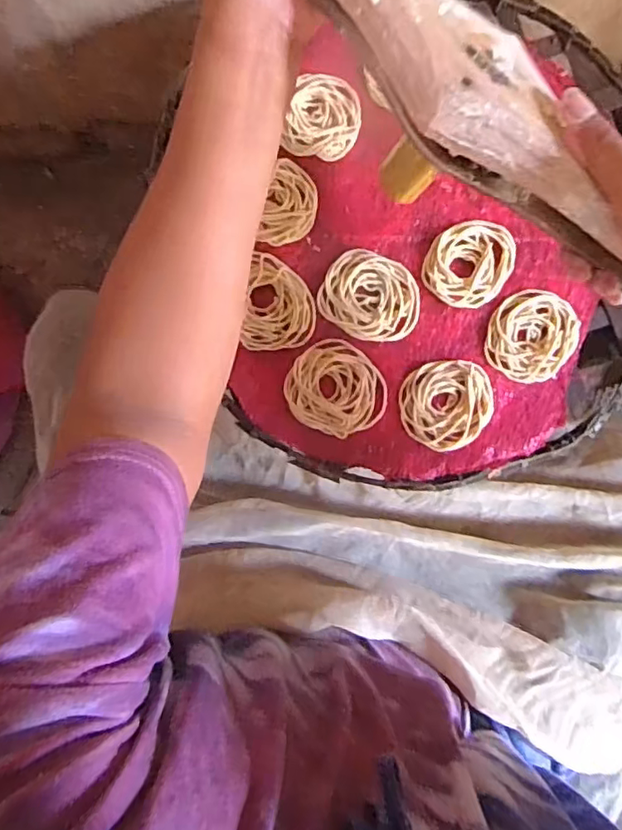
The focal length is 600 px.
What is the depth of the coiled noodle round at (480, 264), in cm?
46.8
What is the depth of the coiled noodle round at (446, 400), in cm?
45.7
